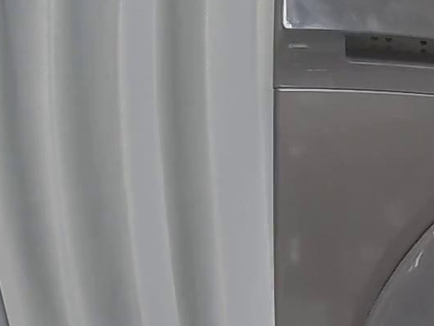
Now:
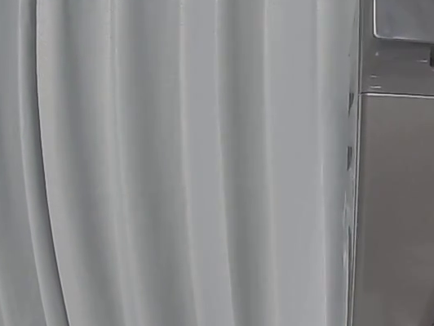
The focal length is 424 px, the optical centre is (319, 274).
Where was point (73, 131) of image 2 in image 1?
[11, 137]
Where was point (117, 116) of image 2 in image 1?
[54, 119]
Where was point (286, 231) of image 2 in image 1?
[231, 234]
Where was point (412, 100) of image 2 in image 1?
[327, 94]
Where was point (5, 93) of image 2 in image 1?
out of view
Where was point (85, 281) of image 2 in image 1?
[27, 291]
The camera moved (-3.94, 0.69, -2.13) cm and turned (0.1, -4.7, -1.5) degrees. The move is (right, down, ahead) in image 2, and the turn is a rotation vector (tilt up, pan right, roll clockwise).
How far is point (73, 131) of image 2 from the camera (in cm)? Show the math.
Match in image 1: (11, 137)
Lens distortion: too large to triangulate
Depth by eye ≈ 80.1 cm
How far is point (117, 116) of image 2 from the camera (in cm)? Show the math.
Match in image 1: (54, 119)
Lens distortion: too large to triangulate
Depth by eye ≈ 78.5 cm
